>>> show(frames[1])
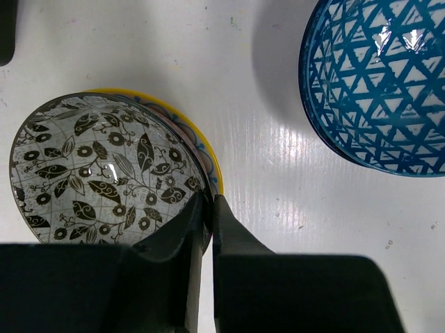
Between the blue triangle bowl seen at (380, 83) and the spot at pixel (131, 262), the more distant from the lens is the blue triangle bowl seen at (380, 83).
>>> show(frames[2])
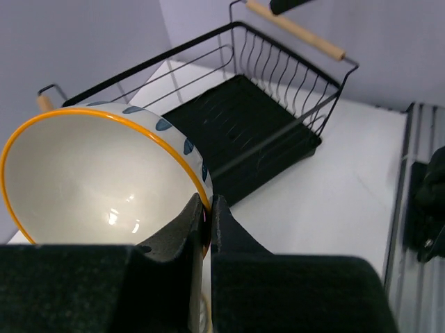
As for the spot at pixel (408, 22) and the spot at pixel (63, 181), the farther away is the spot at pixel (408, 22).
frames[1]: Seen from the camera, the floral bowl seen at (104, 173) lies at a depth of 7.5 inches.
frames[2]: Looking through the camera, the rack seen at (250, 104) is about 26.6 inches away.
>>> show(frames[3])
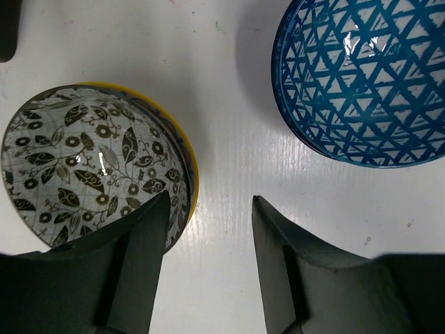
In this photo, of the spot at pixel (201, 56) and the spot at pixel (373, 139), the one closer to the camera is the spot at pixel (373, 139).
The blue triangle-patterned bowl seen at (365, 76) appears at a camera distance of 7.5 inches.
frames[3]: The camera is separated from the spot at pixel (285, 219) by 4.2 inches.
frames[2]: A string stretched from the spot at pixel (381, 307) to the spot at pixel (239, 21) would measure 26.3 inches.
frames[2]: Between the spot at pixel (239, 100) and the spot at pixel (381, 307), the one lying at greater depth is the spot at pixel (239, 100).
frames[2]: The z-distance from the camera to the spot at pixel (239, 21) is 23.7 inches.
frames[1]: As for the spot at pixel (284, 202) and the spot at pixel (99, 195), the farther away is the spot at pixel (284, 202).
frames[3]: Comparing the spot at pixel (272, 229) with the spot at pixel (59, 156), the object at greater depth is the spot at pixel (59, 156).
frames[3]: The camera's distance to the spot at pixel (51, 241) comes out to 7.1 inches.
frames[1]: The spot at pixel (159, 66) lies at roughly 7.7 inches from the camera.
